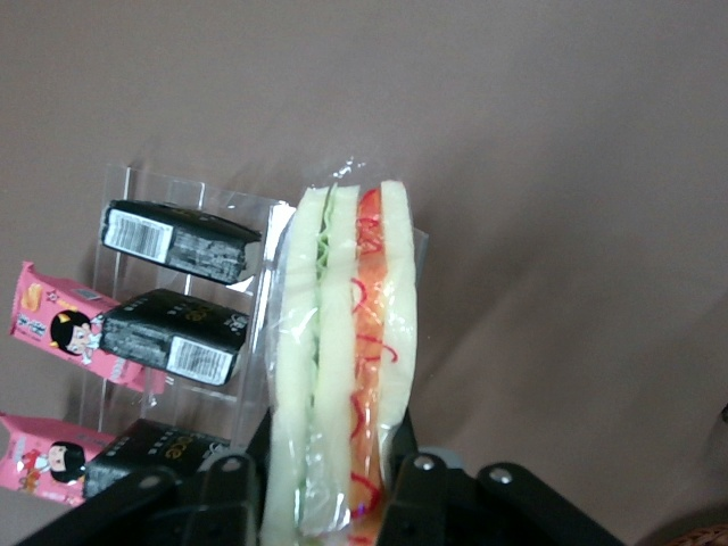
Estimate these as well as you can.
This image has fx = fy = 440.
what is distance between the surface at (640,50) and the surface at (568,299)
Tell me briefly. 7.8 inches or so.
How far is the sandwich near (341,341) from where the picture was taken? Tell me briefly. Its depth is about 5.2 inches.
depth from camera for the surface at (538,212)
Tell me briefly. I'd say 13.8 inches.
Figure out the depth difference between the surface at (421,397) and the closer surface at (323,325)
Tell me briefly. 9.6 inches farther.
Say the depth of the surface at (625,470). Tell me briefly. The surface at (625,470) sits about 14.8 inches away.
